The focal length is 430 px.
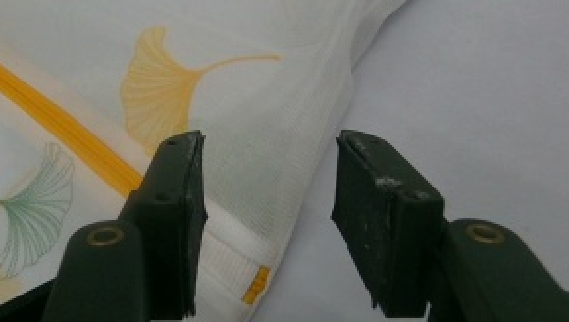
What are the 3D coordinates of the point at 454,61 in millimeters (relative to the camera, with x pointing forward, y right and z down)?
(161, 62, -36)

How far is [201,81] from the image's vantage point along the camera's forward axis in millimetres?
171

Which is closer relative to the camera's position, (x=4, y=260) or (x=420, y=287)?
(x=420, y=287)

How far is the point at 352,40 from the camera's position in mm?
169

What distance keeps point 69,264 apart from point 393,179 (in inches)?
2.21

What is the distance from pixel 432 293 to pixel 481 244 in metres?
0.012

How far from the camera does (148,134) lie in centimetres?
16.5

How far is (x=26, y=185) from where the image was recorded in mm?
167

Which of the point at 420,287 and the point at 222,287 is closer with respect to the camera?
the point at 420,287

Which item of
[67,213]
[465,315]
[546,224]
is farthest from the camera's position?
[67,213]

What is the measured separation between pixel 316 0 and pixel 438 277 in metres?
0.136

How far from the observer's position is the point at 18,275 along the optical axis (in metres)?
0.155

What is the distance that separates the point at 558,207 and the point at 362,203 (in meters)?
0.087

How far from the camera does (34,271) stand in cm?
15.4

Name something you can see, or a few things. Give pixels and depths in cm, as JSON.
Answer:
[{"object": "hem", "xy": [244, 262], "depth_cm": 14.4}]

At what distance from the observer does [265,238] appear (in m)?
0.146

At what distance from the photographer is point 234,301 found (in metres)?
0.141

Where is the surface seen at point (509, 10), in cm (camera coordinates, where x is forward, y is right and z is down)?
(16.5, 8.3, -5.6)
